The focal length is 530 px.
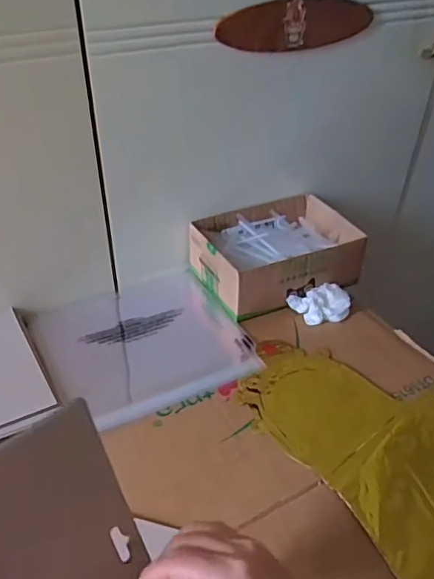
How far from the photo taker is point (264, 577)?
0.279 m

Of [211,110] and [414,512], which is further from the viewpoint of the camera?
[211,110]

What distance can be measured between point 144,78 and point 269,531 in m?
0.551

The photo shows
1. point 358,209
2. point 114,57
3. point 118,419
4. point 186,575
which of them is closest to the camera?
point 186,575

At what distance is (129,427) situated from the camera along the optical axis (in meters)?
0.494

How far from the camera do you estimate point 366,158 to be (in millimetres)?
791

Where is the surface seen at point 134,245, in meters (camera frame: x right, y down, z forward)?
(-0.114, -0.060, 0.746)

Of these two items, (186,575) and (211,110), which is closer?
(186,575)

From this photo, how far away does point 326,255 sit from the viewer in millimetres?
629

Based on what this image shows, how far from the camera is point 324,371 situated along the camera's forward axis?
0.554m

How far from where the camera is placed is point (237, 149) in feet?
2.429

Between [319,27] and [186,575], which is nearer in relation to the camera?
[186,575]

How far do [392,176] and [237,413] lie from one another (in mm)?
486

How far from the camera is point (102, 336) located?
60.3 centimetres

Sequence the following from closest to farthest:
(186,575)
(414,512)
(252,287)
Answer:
(186,575) → (414,512) → (252,287)

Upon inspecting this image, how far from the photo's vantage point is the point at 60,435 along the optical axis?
10.71 inches

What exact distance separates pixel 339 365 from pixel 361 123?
14.97 inches

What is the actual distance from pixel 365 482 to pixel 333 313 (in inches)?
9.08

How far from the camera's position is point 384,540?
0.409 meters

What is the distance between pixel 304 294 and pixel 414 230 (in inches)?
33.54

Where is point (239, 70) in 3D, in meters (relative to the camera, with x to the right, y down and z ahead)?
(0.029, -0.275, 0.699)

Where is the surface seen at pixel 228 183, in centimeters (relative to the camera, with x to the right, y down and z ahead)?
(1.6, -14.6, 75.6)

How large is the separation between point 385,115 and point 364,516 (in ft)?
1.840
